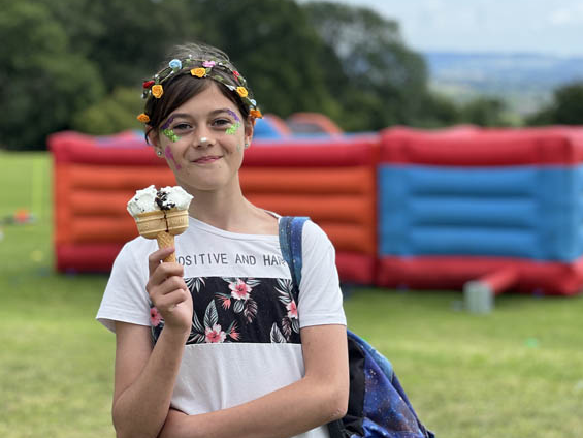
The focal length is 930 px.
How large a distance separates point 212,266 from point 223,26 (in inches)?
2086

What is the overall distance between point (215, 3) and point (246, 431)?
54805 millimetres

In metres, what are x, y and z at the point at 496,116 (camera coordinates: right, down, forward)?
(13.50, -6.75, 60.89)

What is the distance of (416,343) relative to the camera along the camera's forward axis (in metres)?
6.12

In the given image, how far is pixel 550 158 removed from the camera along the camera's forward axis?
25.8ft

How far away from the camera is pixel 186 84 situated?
5.82 ft

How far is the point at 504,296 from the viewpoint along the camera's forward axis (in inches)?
322

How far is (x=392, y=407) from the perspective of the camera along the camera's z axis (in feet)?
6.16

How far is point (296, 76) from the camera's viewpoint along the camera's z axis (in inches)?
1929

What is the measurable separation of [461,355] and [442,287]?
122 inches

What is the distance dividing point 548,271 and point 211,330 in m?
6.68

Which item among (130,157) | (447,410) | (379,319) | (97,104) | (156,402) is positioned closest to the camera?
(156,402)

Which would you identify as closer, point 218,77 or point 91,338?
point 218,77

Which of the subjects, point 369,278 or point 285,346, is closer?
point 285,346

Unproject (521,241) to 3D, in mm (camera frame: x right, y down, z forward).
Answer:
(2008, 194, 8071)

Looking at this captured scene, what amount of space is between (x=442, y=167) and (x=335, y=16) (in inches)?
2368

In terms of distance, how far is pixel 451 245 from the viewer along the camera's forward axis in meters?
8.38

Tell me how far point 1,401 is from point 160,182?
461cm

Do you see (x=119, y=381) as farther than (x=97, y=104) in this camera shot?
No

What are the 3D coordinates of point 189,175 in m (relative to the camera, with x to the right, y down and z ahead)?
(-0.20, -0.08, 1.79)

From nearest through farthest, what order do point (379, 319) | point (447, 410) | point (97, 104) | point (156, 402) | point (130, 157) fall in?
1. point (156, 402)
2. point (447, 410)
3. point (379, 319)
4. point (130, 157)
5. point (97, 104)

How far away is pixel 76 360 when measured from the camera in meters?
5.46

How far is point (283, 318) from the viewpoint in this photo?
175cm
